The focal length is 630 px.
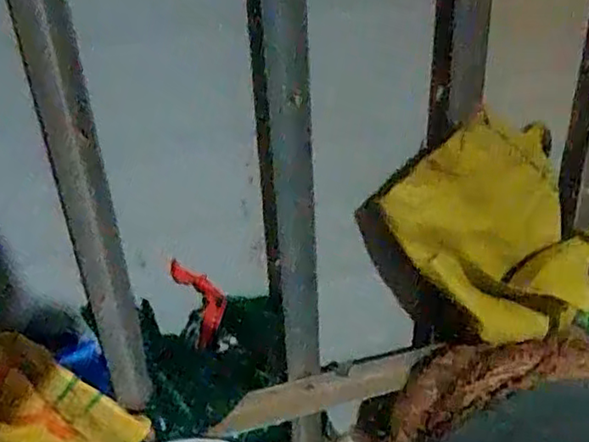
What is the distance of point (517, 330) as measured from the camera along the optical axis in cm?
71.1

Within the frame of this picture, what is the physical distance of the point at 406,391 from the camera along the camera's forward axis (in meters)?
0.778

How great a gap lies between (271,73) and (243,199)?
149 mm

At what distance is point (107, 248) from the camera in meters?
0.579

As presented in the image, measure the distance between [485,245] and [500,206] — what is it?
5.4cm

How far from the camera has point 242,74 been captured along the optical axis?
21.85 inches

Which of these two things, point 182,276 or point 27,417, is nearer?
point 27,417

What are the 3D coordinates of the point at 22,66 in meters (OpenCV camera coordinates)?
(-0.214, -0.121, 0.495)

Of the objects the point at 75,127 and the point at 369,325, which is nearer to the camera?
the point at 75,127

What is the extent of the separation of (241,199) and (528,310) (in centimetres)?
34.4

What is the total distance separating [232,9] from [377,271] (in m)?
0.373

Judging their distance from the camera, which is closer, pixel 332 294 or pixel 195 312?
pixel 195 312

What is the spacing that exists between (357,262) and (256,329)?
0.148 m

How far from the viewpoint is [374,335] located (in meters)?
0.795

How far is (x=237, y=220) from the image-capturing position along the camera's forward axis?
65.3cm

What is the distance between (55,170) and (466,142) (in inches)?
15.47

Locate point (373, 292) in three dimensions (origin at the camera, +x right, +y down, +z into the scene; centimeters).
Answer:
(9.8, 8.8, 77.4)

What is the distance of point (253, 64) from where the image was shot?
1.775ft

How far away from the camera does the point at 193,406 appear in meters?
0.661

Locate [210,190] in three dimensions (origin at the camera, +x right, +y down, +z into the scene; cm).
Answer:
(-8.6, -3.1, 64.3)

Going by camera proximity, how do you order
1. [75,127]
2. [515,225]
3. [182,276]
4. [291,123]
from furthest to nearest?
[515,225] > [182,276] > [291,123] > [75,127]

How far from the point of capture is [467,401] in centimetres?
73.5

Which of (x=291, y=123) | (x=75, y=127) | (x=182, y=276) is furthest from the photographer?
(x=182, y=276)
